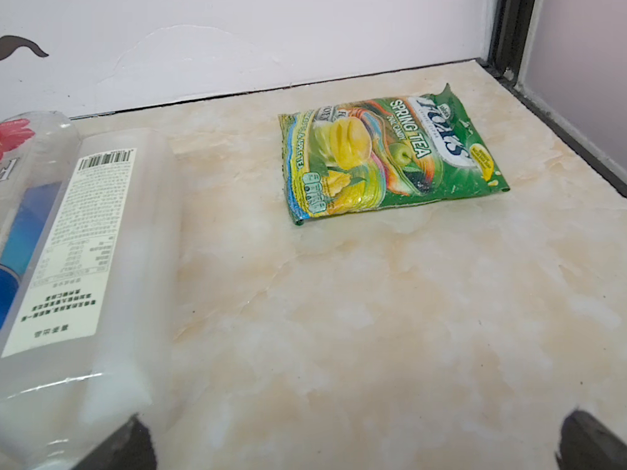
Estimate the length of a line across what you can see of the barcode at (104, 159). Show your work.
Physical size ≈ 2.8 cm
Edge pixels: (80, 164), (130, 154)
Size in the image = √((130 - 80)² + (164 - 154)²) = 51 px
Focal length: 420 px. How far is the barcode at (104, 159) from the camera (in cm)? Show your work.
Depth = focal length × physical size / size in the image = 420 × 2.8 / 51 = 23.1 cm
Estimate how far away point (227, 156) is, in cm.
34.8
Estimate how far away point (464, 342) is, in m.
0.217
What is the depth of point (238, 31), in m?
0.447
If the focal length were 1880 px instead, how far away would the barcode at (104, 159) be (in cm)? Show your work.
Depth = focal length × physical size / size in the image = 1880 × 2.8 / 51 = 103.2 cm
